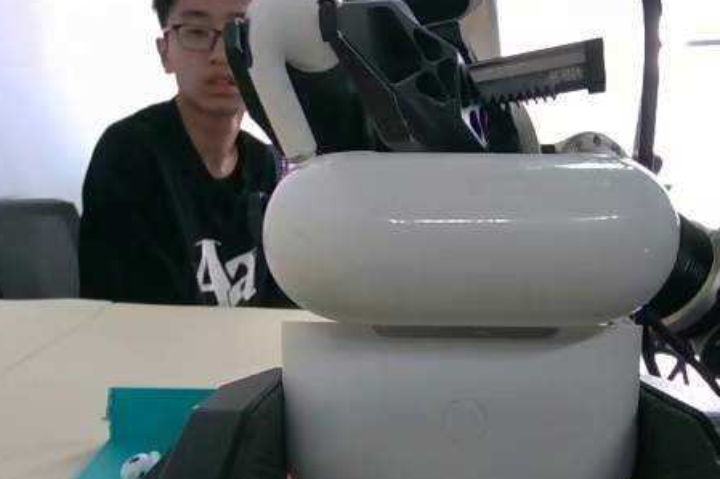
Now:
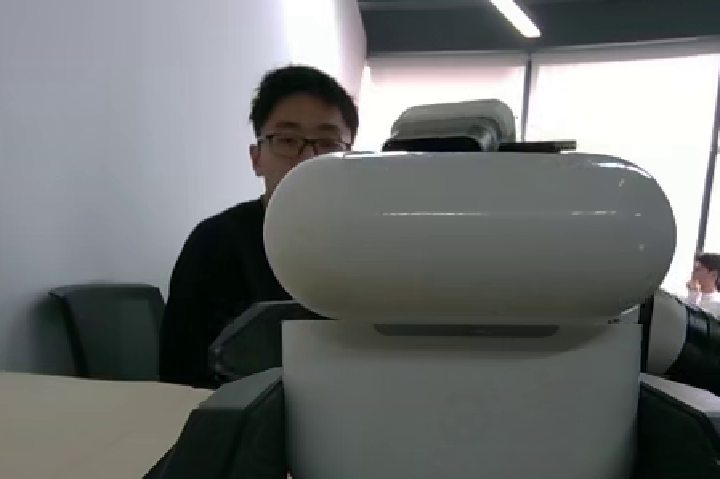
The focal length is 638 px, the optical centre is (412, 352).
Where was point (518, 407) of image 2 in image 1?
moved
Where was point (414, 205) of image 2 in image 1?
moved
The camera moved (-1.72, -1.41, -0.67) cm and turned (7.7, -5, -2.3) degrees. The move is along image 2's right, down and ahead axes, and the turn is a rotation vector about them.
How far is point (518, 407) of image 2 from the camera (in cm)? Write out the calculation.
Same point in image 1: it moved, so can't triangulate
Estimated depth ≈ 8.6 cm
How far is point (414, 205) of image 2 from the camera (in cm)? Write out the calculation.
Same point in image 1: it moved, so can't triangulate
Estimated depth ≈ 7.6 cm
